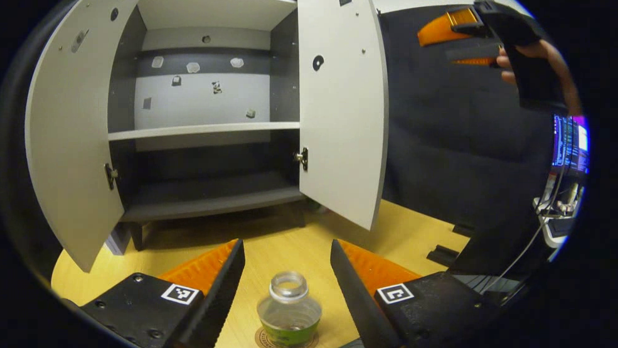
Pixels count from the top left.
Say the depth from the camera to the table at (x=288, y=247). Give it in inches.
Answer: roughly 19.0 inches
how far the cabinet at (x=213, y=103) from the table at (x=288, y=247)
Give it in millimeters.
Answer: roughly 571 millimeters
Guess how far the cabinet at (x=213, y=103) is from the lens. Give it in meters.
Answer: roughly 0.590 meters
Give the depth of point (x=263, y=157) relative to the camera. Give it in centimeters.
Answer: roughly 70.8 centimeters
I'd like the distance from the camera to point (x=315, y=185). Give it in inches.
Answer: roughly 18.1 inches
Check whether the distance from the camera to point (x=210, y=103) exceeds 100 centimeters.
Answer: no
